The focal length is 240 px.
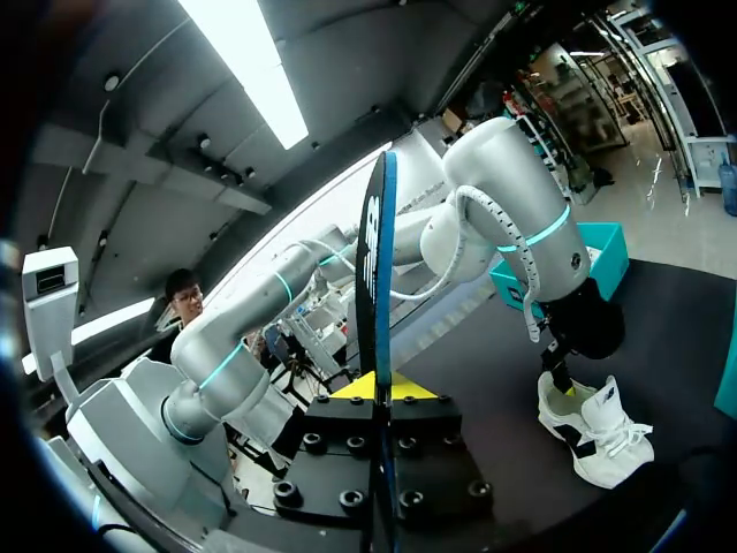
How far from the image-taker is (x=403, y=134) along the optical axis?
4391mm

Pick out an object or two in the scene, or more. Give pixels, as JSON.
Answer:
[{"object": "shoe", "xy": [593, 430]}, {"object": "insole", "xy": [377, 288]}]

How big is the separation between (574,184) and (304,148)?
4512 millimetres

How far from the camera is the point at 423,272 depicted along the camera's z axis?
1.814 m

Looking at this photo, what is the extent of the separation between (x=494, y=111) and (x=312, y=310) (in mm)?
4541

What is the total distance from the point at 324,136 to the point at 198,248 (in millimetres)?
3500

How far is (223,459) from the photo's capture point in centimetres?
38.2

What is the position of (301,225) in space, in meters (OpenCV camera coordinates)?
(-1.635, -1.148, 4.456)

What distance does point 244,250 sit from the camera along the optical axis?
14.396 feet

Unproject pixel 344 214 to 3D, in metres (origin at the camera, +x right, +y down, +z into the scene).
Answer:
(-0.766, -1.331, 4.505)

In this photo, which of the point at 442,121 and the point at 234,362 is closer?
the point at 234,362

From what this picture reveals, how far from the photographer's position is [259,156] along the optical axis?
309.7cm

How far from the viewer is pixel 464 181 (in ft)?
0.671

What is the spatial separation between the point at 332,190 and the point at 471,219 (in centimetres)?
469.0

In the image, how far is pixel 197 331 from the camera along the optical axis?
1.058ft

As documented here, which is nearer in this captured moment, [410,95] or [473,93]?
[473,93]

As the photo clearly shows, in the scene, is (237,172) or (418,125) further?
(418,125)

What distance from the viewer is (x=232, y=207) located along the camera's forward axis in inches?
155.11
